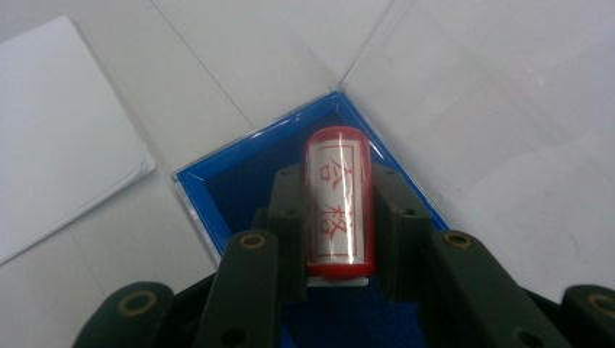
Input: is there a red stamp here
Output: Yes
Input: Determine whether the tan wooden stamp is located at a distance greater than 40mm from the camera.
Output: I can't answer that: there isn't a tan wooden stamp in the photo.
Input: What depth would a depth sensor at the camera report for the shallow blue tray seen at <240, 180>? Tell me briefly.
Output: The camera is separated from the shallow blue tray seen at <240, 180> by 130mm.
